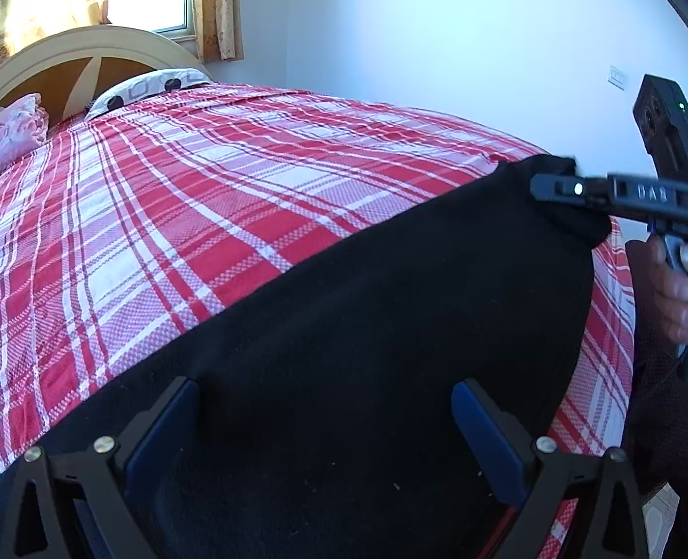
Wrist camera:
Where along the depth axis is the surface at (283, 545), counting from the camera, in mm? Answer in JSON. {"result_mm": 66}
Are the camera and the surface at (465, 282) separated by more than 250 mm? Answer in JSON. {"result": false}
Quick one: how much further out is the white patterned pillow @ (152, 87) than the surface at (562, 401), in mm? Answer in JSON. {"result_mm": 786}
